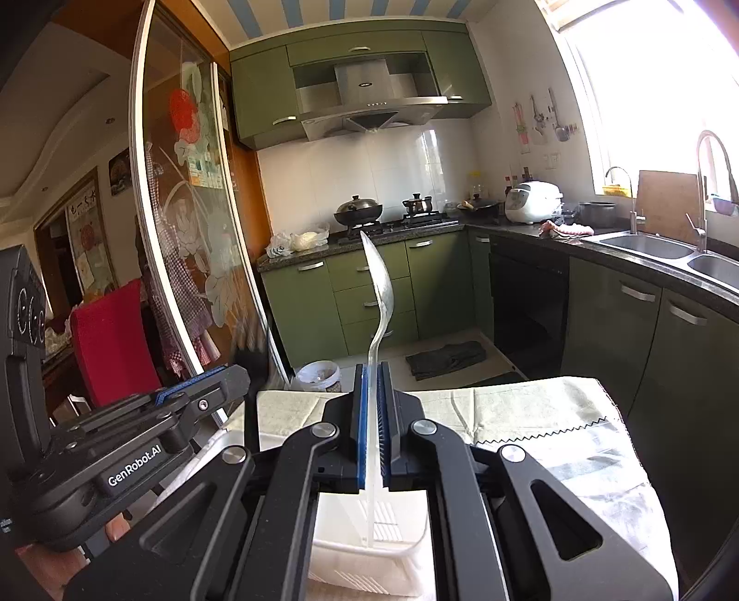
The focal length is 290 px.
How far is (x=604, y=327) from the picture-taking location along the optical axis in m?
0.666

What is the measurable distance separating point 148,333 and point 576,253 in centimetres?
182.6

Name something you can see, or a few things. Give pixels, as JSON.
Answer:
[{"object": "bin", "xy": [369, 567]}, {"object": "red chair", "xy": [111, 338]}, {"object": "clear plastic spoon", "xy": [381, 287]}]

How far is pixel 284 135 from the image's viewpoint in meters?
1.650

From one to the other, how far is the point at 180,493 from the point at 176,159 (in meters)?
1.192

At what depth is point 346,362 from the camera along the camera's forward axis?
1850 millimetres

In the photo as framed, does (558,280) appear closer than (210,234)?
Yes

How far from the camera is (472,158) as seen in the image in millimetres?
1980

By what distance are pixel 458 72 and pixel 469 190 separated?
961 millimetres

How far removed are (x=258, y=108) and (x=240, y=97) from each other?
0.573 feet

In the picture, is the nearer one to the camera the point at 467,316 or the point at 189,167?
the point at 189,167

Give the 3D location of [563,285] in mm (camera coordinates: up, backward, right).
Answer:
(74, -847, 709)

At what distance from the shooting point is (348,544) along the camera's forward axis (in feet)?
0.653

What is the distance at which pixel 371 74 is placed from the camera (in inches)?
57.54

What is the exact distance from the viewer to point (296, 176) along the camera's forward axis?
1.925 meters

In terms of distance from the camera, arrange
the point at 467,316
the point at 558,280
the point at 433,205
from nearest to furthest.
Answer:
the point at 558,280 < the point at 467,316 < the point at 433,205

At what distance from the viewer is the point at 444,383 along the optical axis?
1.488 metres

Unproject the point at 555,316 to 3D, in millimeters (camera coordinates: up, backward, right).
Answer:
(-45, -935, 735)
